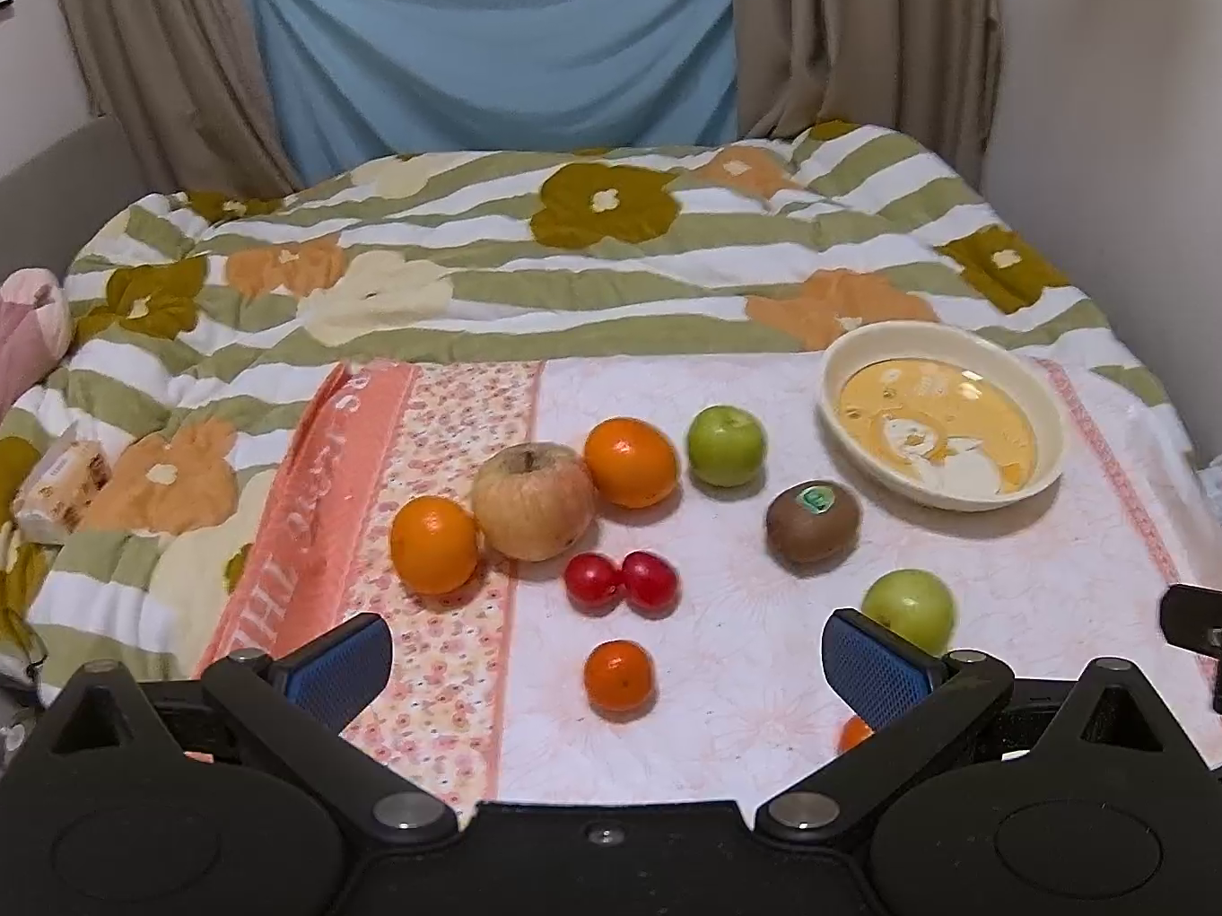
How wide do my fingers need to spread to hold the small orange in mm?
36 millimetres.
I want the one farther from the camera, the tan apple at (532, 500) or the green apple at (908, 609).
The tan apple.
